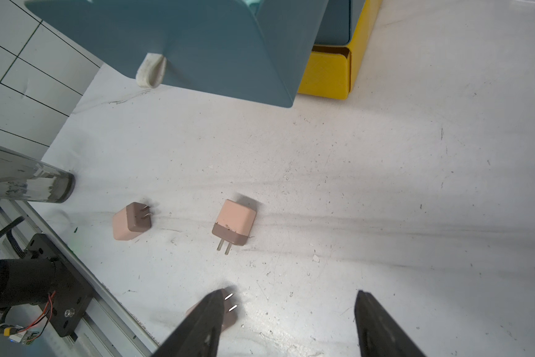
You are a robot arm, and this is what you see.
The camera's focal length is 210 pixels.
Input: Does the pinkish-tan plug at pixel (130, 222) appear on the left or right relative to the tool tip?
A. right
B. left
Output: B.
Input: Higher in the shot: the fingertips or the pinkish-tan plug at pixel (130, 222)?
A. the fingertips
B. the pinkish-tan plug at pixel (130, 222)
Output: B.
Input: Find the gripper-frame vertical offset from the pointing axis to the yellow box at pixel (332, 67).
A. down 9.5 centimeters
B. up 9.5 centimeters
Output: B.
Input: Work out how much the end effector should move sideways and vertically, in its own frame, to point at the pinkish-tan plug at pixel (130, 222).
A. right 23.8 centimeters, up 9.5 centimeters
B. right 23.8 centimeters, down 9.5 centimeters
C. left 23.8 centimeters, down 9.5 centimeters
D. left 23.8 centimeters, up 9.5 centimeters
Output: C.
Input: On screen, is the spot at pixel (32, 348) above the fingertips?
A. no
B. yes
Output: A.
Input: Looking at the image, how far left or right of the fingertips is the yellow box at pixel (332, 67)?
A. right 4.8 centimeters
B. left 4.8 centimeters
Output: A.
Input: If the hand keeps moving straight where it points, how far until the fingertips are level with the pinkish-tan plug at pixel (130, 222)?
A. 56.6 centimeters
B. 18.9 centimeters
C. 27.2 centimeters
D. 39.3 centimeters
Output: B.
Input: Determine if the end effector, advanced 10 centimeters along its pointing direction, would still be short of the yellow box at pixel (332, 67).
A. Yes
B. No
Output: A.
